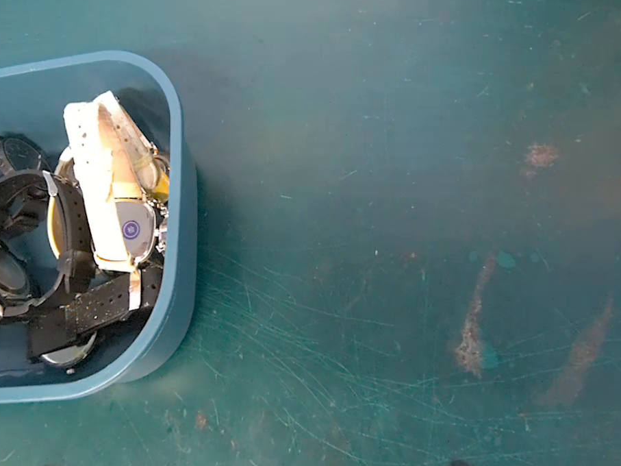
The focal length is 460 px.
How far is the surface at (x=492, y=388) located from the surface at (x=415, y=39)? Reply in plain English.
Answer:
19.8 centimeters or so.
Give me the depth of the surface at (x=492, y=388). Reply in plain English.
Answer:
About 23.1 centimeters.
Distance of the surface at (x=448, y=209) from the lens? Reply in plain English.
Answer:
26.5 centimeters.
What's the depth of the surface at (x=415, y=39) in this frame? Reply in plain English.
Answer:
It's roughly 30.7 centimeters from the lens.
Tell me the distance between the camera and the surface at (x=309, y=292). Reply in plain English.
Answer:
Roughly 25.1 centimeters.
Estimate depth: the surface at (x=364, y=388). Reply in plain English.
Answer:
I'd estimate 23.3 centimeters.
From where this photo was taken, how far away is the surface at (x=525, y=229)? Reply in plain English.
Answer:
It's 25.8 centimeters away.
